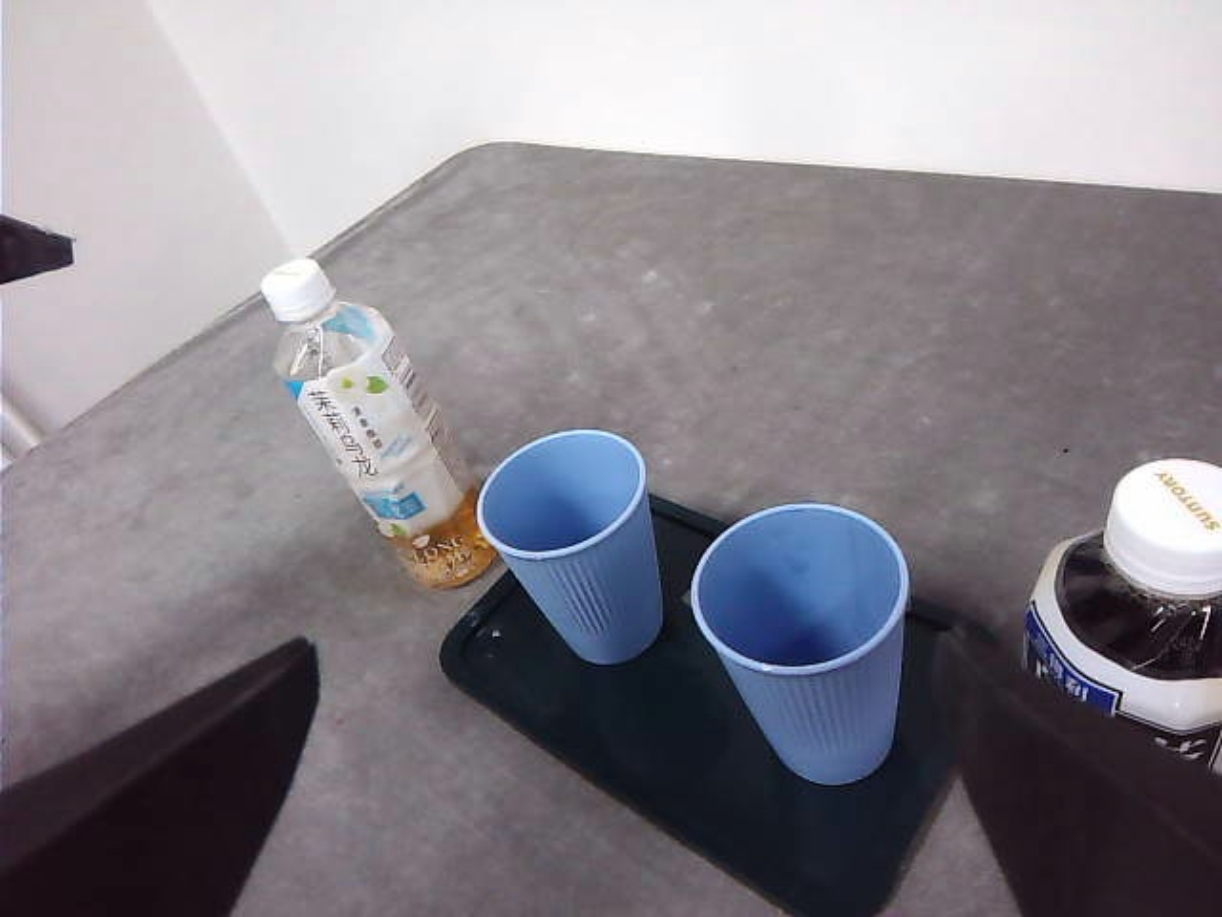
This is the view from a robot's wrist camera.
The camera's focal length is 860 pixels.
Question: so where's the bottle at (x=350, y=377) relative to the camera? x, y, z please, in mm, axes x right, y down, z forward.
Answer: (-132, -37, 412)

